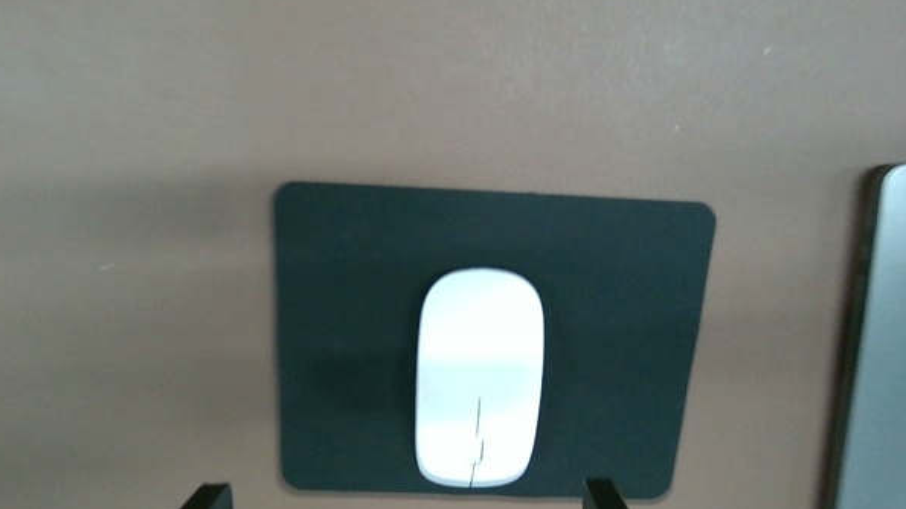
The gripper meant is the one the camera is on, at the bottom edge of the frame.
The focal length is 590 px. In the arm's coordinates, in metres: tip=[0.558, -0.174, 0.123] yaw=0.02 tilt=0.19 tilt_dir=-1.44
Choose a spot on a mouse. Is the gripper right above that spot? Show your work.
Mouse: at (482, 322)
Spot straight below the gripper: (421, 329)
Error right in the picture ≈ 0.029 m
Error up in the picture ≈ 0.002 m
Picture right, in the arm's axes = (cos(yaw), sin(yaw)) = (cos(0.02), sin(0.02)) = (1.000, 0.020)
Picture up, in the arm's axes = (-sin(yaw), cos(yaw)) = (-0.020, 1.000)
Move = error right × picture right + error up × picture up = 0.029 × (1.000, 0.020) + 0.002 × (-0.020, 1.000) = (0.029, 0.003) m
Goal = tip + move = (0.558, -0.174) + (0.029, 0.003) = (0.587, -0.171) m
Length of the move = √(0.029² + 0.003²) = 0.029 m
Lined up (within 0.02 m)? 0.029 ≥ 0.02, so no
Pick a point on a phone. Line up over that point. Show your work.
Phone: at (879, 494)
Spot straight below the gripper: (421, 329)
Error right in the picture ≈ 0.248 m
Error up in the picture ≈ -0.107 m
Picture right, in the arm's axes = (cos(yaw), sin(yaw)) = (cos(0.02), sin(0.02)) = (1.000, 0.020)
Picture up, in the arm's axes = (-sin(yaw), cos(yaw)) = (-0.020, 1.000)
Move = error right × picture right + error up × picture up = 0.248 × (1.000, 0.020) + (-0.107) × (-0.020, 1.000) = (0.250, -0.102) m
Goal = tip + move = (0.558, -0.174) + (0.250, -0.102) = (0.808, -0.276) m
Length of the move = √(0.250² + (-0.102)²) = 0.270 m
Lined up to begin with (within 0.02 m)? 0.270 ≥ 0.02, so no
